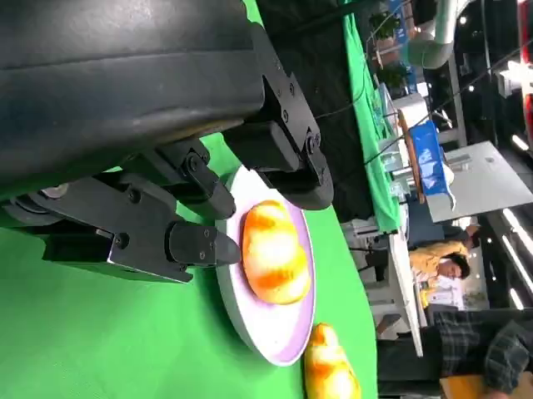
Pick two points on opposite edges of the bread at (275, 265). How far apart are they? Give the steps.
True size ≈ 9.7 cm
Opposite edges: (263, 202), (283, 304)
Size in the image = √((283 - 263)² + (304 - 202)²) = 104 px
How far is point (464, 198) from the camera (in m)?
1.331
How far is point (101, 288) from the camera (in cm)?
16.6
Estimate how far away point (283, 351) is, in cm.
30.7
